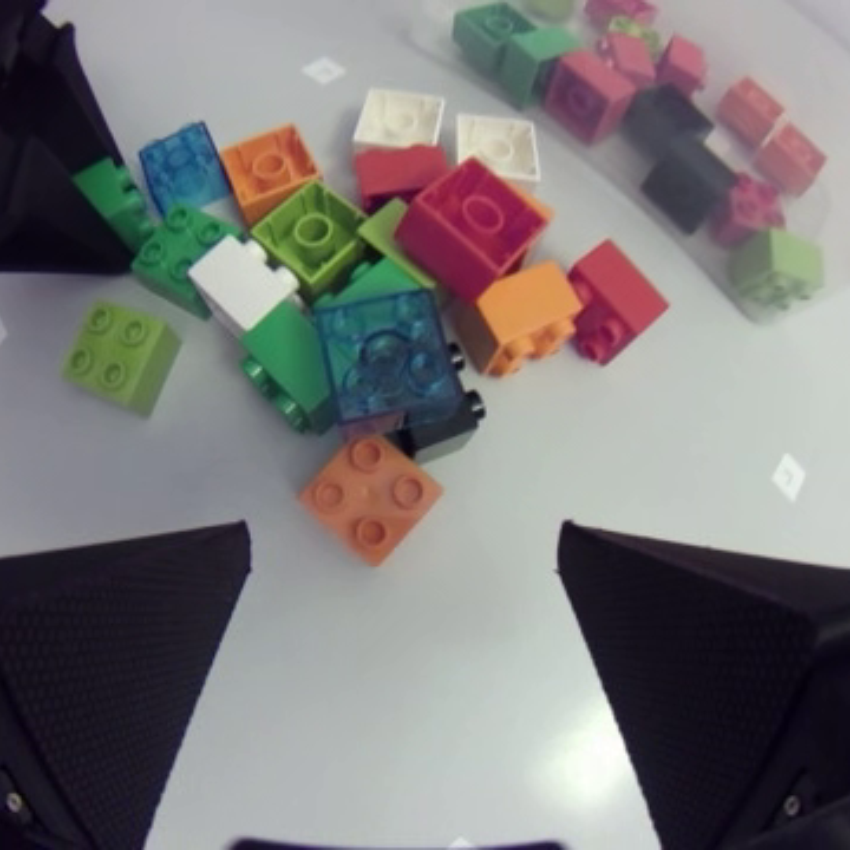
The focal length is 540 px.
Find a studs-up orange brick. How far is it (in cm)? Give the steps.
Location: (374, 494)
Endpoints: (329, 458), (410, 531)
Size in the image = sqrt((410 - 329)^2 + (531 - 458)^2) = 109 px
True size: about 3.2 cm
Depth = focal length * true size / size in the image = 540 * 3.2 / 109 = 15.9 cm
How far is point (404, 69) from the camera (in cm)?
22.9
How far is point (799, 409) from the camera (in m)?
0.191
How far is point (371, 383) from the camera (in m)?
0.131
